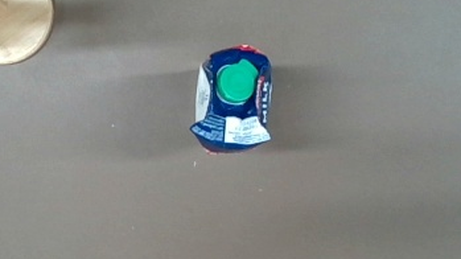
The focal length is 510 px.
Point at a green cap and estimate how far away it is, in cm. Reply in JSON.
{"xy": [235, 79], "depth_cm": 41.4}
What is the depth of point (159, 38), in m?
0.601
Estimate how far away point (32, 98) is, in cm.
61.8
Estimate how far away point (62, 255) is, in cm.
64.6
